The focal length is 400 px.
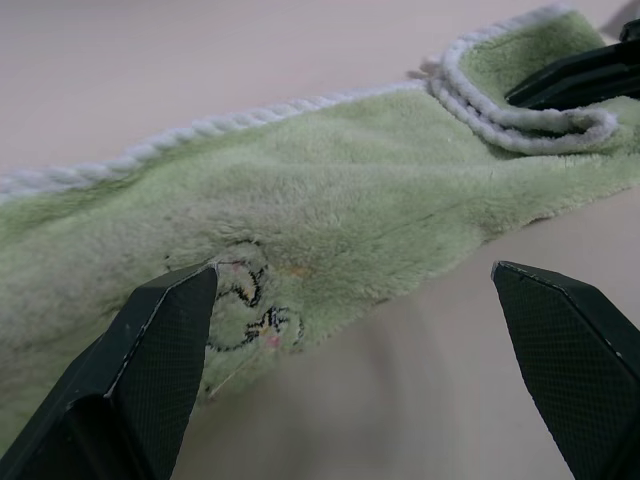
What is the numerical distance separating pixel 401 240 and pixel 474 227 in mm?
34

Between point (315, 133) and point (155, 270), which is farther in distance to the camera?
point (315, 133)

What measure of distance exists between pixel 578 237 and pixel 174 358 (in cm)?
16.3

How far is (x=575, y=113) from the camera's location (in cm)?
17.8

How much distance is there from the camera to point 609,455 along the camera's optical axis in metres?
0.061

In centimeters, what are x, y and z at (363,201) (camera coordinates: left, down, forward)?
(-1.5, -1.4, 13.7)

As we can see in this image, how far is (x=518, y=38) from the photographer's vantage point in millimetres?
220

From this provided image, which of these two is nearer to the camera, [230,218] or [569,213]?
[230,218]

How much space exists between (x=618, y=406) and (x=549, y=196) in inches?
4.90

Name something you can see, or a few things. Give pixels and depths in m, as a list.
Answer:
- dark embroidered marking [251, 310]: 0.120 m

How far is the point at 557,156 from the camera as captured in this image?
178 millimetres

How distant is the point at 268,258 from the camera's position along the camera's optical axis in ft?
0.407

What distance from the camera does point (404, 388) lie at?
0.121m

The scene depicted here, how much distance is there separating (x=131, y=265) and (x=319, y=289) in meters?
0.056

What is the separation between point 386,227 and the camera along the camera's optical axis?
13.7 cm

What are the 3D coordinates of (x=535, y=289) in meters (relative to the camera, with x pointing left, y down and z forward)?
(-0.046, 0.010, 0.083)

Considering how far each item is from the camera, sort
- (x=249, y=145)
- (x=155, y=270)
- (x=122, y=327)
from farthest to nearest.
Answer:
(x=249, y=145) > (x=155, y=270) > (x=122, y=327)

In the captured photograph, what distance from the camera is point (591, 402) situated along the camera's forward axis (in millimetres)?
65
